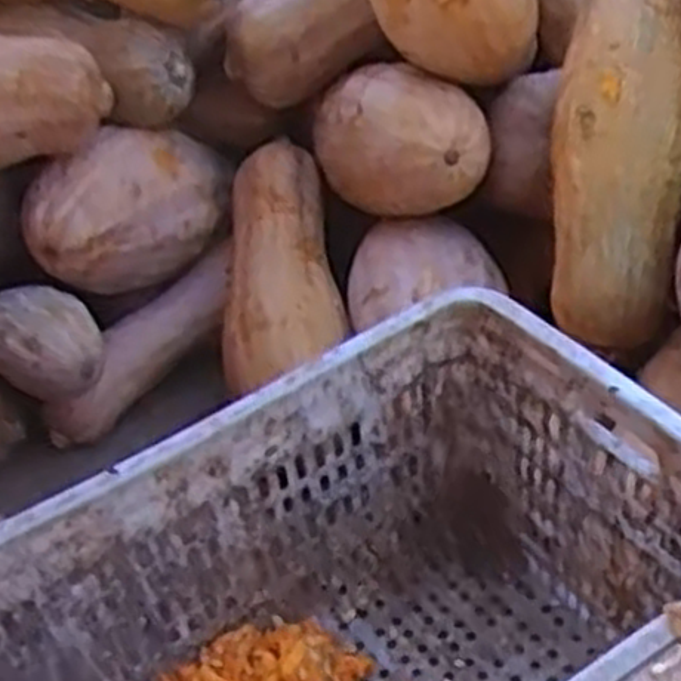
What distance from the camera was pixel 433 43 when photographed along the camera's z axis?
1.010m

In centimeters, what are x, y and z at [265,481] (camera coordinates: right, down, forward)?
(-5.6, 10.7, 83.2)

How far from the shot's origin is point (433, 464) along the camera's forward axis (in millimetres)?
960

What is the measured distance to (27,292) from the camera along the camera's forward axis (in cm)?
105.7

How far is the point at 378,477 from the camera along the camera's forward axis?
3.013 ft

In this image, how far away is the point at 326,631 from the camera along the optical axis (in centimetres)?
94.5

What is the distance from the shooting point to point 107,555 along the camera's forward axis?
2.538 ft

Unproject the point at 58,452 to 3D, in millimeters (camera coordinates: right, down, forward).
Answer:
(-294, 120, 1172)

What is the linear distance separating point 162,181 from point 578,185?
1.338ft

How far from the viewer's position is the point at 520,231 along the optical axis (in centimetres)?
110.7

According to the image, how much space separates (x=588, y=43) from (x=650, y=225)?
0.558 ft

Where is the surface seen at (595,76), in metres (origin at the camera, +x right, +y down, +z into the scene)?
(0.222, -0.224, 0.995)

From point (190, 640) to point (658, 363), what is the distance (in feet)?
1.582

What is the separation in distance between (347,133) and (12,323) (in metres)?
0.359

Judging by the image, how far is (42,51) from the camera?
1.027 metres

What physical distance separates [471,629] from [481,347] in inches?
10.06

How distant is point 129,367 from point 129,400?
0.036 m

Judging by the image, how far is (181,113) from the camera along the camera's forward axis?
1.163 metres
